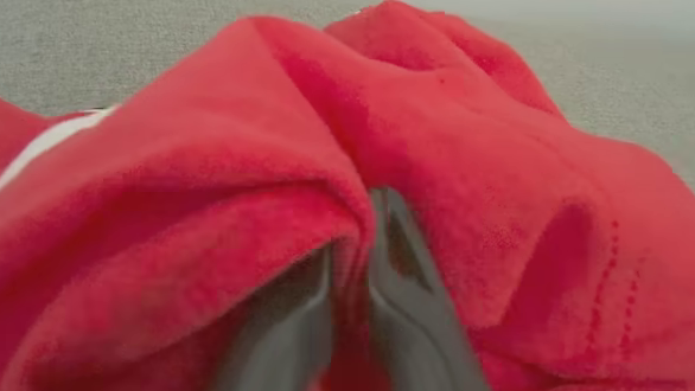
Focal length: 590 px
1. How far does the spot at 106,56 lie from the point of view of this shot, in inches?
Roughly 7.6 inches.
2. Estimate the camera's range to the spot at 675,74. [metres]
About 0.282 metres from the camera.
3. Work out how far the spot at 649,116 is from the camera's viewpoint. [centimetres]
The camera is 24.7 centimetres from the spot at 649,116.
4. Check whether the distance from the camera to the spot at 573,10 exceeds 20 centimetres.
yep
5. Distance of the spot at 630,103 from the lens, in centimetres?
It's about 24.7 centimetres away.
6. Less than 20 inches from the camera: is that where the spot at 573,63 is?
yep
